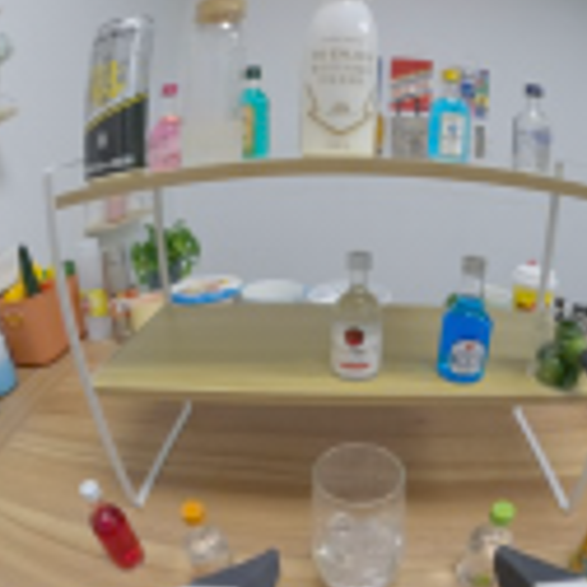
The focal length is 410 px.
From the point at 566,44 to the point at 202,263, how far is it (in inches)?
94.36

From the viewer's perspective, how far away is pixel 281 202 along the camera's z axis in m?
2.100

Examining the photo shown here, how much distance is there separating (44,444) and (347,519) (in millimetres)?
496

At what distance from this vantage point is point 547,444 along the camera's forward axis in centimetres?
42.2

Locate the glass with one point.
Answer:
(356, 519)

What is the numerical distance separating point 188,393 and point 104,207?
4.544ft

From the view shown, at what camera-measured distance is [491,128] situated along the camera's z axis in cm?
179.8

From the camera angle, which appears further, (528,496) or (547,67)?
(547,67)

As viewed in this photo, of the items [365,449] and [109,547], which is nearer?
[365,449]

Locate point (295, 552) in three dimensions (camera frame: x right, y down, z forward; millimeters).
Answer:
(-8, 236, 324)

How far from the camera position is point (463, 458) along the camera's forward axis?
421mm

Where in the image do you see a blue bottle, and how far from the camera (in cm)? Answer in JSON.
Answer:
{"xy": [463, 328], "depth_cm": 28.5}

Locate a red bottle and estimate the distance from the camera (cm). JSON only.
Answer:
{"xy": [114, 528], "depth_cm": 29.0}

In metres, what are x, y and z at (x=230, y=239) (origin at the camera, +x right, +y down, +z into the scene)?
(-0.348, -0.296, 2.197)

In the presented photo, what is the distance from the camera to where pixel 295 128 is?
6.454ft

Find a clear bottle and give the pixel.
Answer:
(356, 319)

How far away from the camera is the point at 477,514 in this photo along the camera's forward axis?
1.103ft

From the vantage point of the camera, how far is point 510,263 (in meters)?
1.998

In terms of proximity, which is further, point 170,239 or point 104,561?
point 170,239

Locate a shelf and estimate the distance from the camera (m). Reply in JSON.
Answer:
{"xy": [253, 356], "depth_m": 0.368}

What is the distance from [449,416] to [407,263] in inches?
65.74

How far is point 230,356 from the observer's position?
37.0 cm
